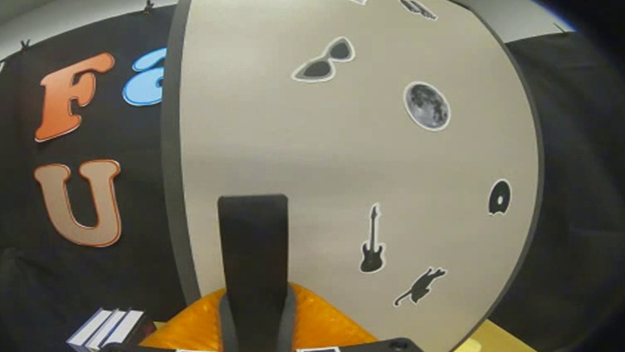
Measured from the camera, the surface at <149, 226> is 25.3 inches away.
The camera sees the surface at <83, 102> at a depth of 22.9 inches.
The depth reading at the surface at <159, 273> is 25.8 inches.
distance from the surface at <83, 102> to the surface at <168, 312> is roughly 32.3 inches
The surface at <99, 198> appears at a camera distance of 23.6 inches.
